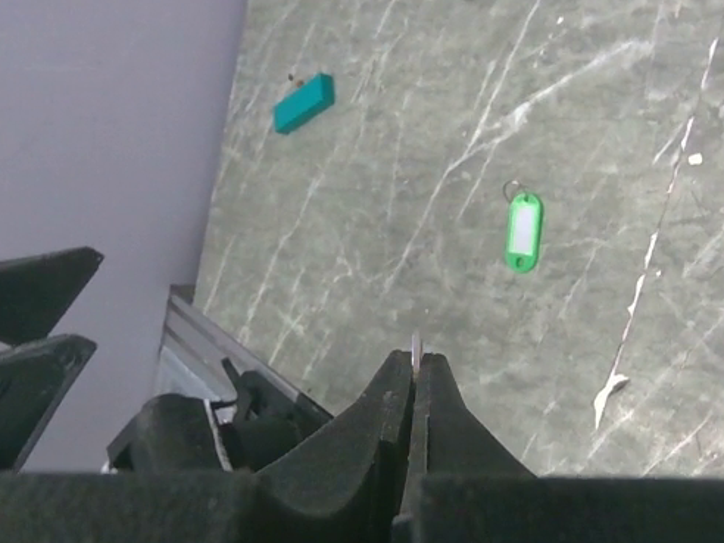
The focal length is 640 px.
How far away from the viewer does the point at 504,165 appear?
1.335ft

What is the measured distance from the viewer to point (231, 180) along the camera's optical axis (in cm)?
69.1

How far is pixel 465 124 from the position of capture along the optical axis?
1.424 feet

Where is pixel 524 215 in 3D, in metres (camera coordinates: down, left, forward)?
(-0.035, -0.102, 0.388)

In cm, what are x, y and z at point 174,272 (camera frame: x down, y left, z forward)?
(0.2, 21.3, 77.0)

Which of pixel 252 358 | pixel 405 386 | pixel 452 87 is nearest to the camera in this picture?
pixel 405 386

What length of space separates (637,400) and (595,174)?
0.129 meters

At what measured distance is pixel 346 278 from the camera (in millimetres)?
528

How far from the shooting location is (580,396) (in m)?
0.353

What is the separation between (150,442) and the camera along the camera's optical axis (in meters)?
0.459

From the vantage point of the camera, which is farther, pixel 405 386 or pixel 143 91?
pixel 143 91

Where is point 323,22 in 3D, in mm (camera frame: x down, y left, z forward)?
(-219, 32, 575)

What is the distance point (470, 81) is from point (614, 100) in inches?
4.52

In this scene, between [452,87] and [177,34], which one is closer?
[452,87]

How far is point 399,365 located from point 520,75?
0.322 meters

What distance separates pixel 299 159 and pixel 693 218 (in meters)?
0.369

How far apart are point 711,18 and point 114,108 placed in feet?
1.857

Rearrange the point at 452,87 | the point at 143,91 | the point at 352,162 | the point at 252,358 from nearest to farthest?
the point at 452,87 < the point at 352,162 < the point at 252,358 < the point at 143,91

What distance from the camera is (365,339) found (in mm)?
506

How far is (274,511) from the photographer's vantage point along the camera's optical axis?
40 mm

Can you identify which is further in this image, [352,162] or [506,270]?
[352,162]

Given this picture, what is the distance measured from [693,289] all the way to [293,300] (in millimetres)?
364

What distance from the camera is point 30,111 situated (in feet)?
2.098
